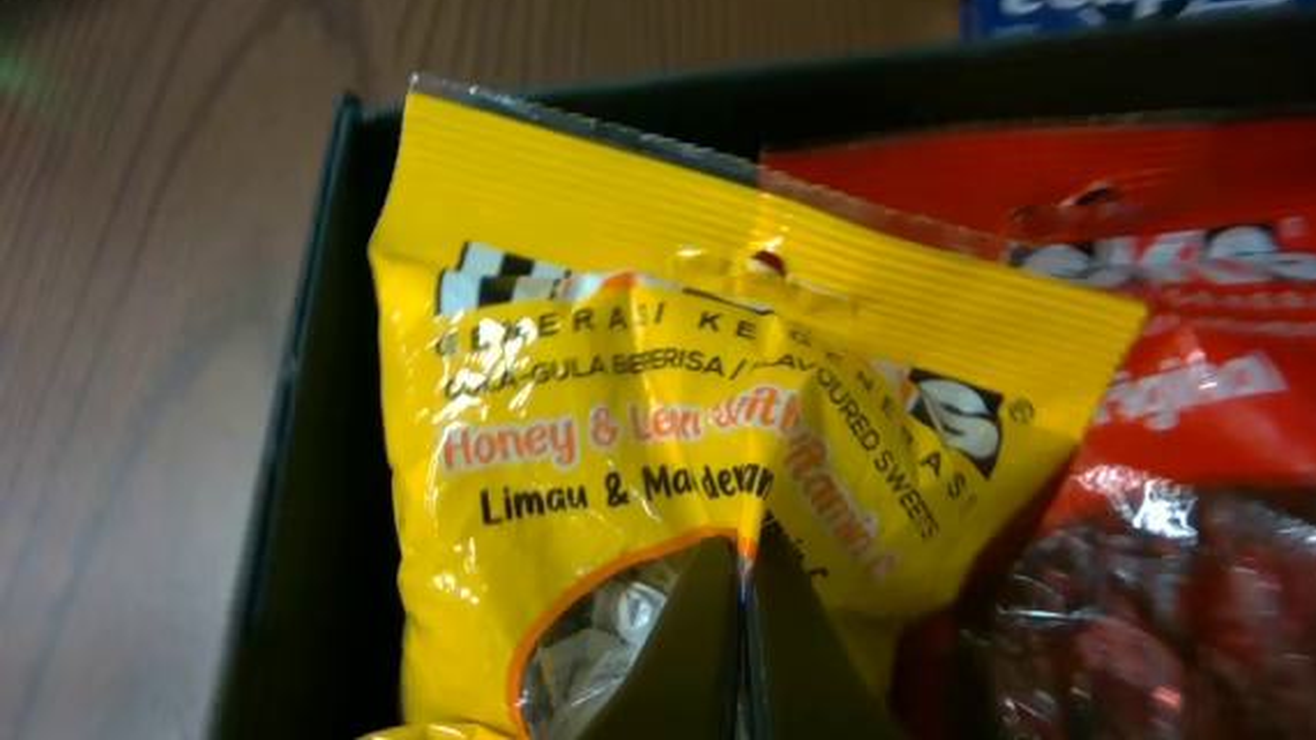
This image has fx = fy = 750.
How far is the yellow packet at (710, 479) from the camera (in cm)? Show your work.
Physical size ≈ 8.5 cm
Endpoints: (383, 390), (975, 551)
Size in pixels = sqrt((975 - 383)^2 + (551 - 390)^2) = 614 px
Depth = focal length * physical size / size in pixels = 750 * 8.5 / 614 = 10.4 cm
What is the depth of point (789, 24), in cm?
21.2
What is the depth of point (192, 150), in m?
0.23
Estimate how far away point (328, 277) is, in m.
0.11
